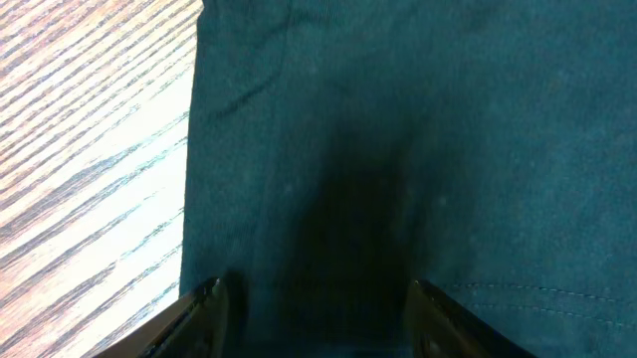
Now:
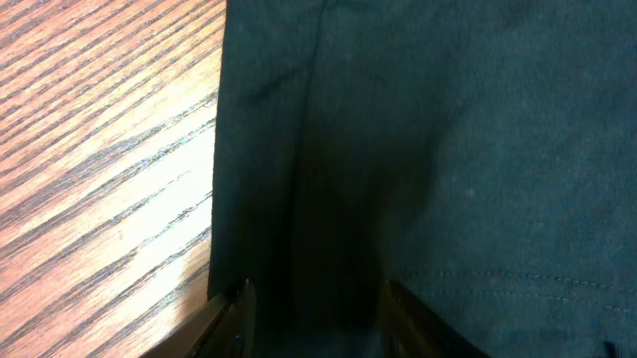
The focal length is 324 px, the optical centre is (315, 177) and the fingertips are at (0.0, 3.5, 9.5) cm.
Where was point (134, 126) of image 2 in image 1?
[113, 146]
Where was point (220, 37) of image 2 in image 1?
[192, 58]
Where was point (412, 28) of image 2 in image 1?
[373, 38]
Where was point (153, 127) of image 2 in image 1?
[130, 147]
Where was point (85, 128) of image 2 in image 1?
[68, 150]
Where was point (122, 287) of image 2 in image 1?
[102, 300]
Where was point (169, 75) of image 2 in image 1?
[144, 97]
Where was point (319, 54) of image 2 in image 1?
[285, 69]
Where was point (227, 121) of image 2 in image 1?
[198, 138]
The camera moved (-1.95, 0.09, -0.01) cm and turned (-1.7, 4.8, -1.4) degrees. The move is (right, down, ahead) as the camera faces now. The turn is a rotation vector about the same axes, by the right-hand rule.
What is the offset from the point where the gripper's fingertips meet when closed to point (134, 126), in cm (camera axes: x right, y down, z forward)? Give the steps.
In image 1: (113, 146)
Lens distortion: small
Corrected for the turn = (113, 146) rotated by (1.7, -4.8, 1.4) degrees = (73, 129)
Parallax in x = 73 - 134 = -61 px
Pixels from centre = 73 - 315 = -242 px
Depth = (focal length * move right - pixels from centre * move ahead) / parallax = (324 * (-1.95) - (-242) * (-0.01)) / (-61) = (-631.8 - 2.42) / (-61) = -634.22 / (-61) = 10.4 cm
Right of the camera = (x - centre x) * depth / focal length = (134 - 315) * 10.4 / 324 = -5.8 cm
Down from the camera = (y - centre y) * depth / focal length = (126 - 177) * 10.4 / 324 = -1.6 cm
From the fingertips = (right, down, depth) - fingertips = (-5.8, -1.6, 10.4) - (0.0, 3.5, 9.5) = (-5.8, -5.1, 0.9) cm
Would closing now pinch that exact spot? no
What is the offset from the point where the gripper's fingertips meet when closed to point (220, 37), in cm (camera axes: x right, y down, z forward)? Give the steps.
In image 1: (192, 58)
Lens distortion: small
Corrected for the turn = (192, 58) rotated by (1.7, -4.8, 1.4) degrees = (161, 39)
Parallax in x = 161 - 220 = -59 px
Pixels from centre = 161 - 315 = -154 px
Depth = (focal length * move right - pixels from centre * move ahead) / parallax = (324 * (-1.95) - (-154) * (-0.01)) / (-59) = (-631.8 - 1.54) / (-59) = -633.34 / (-59) = 10.7 cm
Right of the camera = (x - centre x) * depth / focal length = (220 - 315) * 10.7 / 324 = -3.1 cm
Down from the camera = (y - centre y) * depth / focal length = (37 - 177) * 10.7 / 324 = -4.6 cm
From the fingertips = (right, down, depth) - fingertips = (-3.1, -4.6, 10.7) - (0.0, 3.5, 9.5) = (-3.1, -8.1, 1.2) cm
Would closing now pinch that exact spot? no
